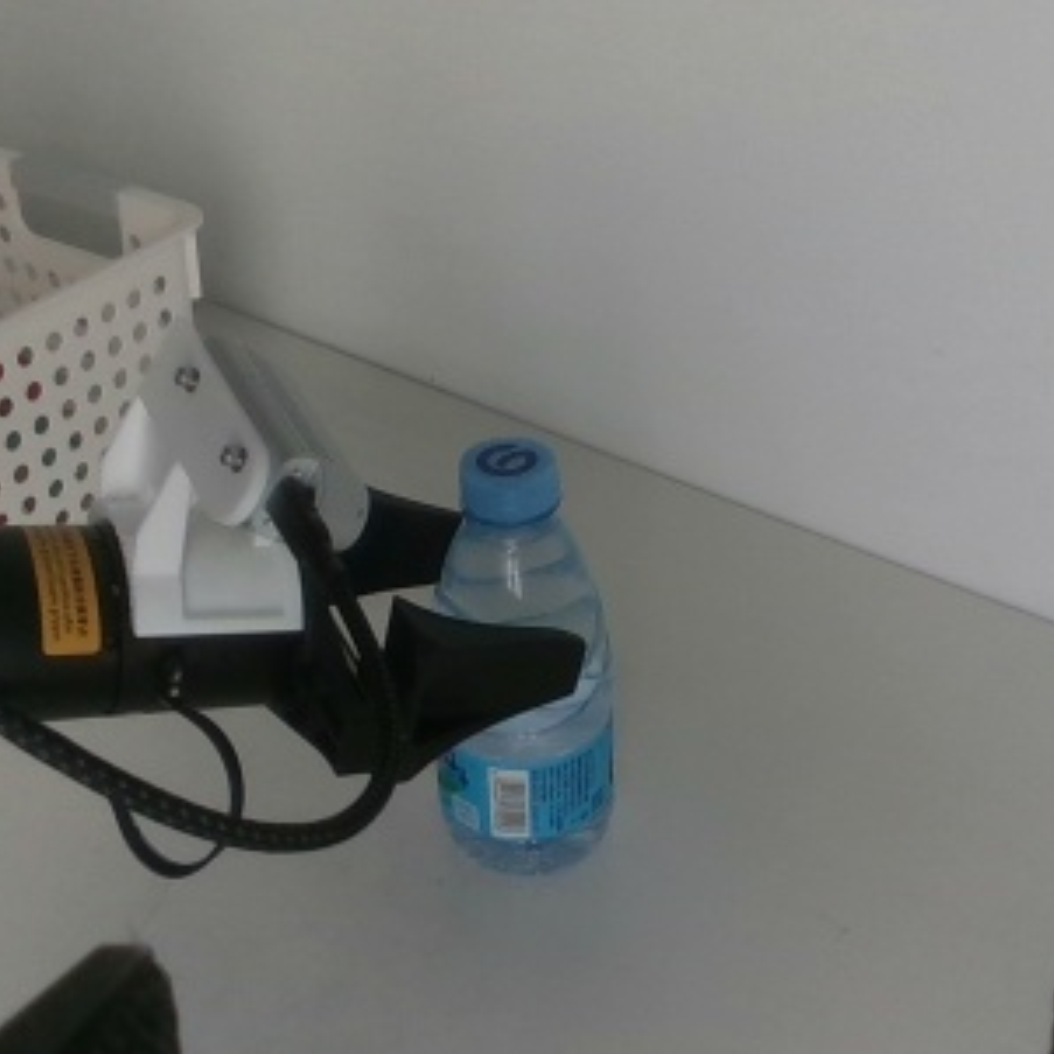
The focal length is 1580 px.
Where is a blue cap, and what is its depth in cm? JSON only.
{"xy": [509, 470], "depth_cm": 49.3}
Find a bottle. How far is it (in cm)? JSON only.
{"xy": [523, 782], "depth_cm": 52.6}
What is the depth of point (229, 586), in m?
0.437
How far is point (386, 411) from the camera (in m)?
0.850
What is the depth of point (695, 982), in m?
0.541
